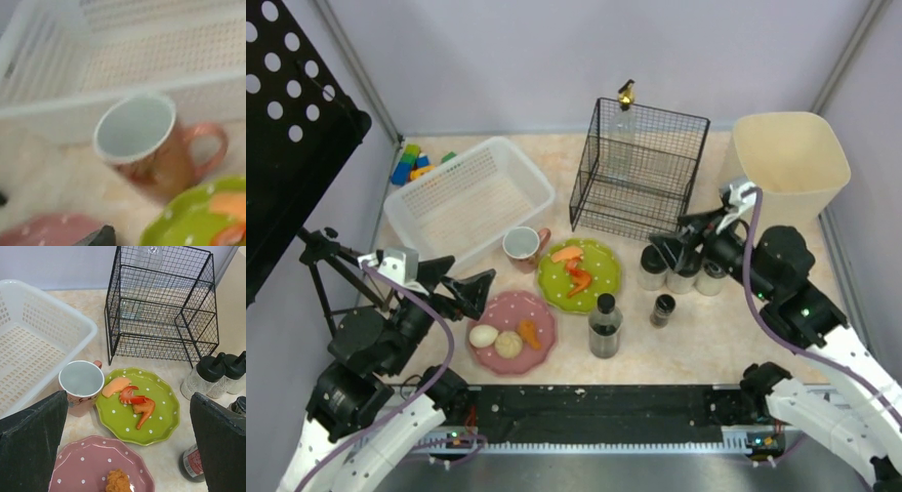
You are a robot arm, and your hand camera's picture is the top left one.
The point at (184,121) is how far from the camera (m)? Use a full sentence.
The point at (184,121) appears at a camera distance of 0.582 meters.
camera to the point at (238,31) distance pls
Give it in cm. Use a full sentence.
The depth of the point at (238,31) is 67.4 centimeters.
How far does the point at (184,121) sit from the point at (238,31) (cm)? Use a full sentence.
Taking depth into account, the point at (238,31) and the point at (184,121) are 17.0 centimeters apart.
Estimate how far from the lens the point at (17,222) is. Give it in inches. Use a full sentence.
The z-distance from the camera to the point at (17,222) is 24.6 inches.
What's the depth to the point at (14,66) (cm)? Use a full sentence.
The point at (14,66) is at a depth of 67.1 centimeters.
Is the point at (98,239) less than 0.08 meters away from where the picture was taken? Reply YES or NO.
NO
